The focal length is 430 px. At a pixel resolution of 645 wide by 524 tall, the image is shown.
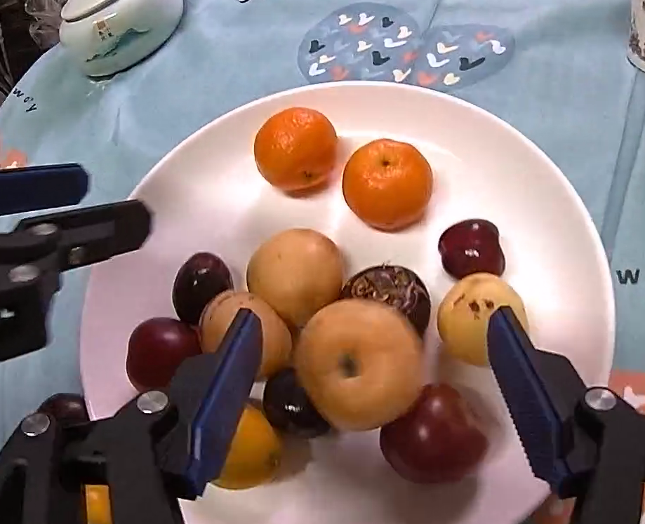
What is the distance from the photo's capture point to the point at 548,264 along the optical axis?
0.181 metres

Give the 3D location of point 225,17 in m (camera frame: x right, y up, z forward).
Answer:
(-0.101, 0.231, 0.362)

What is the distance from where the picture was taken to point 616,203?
19.8 centimetres

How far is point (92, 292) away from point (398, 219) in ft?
0.543

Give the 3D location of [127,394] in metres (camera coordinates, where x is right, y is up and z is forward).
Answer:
(-0.100, -0.069, 0.197)

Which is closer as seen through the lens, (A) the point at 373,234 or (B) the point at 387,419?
(B) the point at 387,419

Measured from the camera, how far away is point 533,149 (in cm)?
18.9

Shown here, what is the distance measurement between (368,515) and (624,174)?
0.746 ft

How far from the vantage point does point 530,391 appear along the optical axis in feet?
0.268

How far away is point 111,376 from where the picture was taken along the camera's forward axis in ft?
0.645

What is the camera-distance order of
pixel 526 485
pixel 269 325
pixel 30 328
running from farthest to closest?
pixel 269 325 > pixel 526 485 > pixel 30 328

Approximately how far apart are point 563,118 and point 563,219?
0.099 metres

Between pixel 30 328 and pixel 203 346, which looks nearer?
pixel 30 328

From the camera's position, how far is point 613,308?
14.6 cm

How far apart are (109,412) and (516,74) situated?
32.0cm

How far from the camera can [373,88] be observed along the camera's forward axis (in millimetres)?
233

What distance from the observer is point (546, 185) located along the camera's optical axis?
0.605 ft

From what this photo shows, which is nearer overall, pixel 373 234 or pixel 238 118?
pixel 373 234

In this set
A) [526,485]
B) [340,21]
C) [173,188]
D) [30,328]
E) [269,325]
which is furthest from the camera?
[340,21]

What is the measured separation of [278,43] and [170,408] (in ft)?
1.062

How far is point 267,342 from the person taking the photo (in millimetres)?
172

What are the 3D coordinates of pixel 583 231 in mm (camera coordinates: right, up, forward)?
(116, 11, 167)

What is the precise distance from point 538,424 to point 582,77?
0.887ft
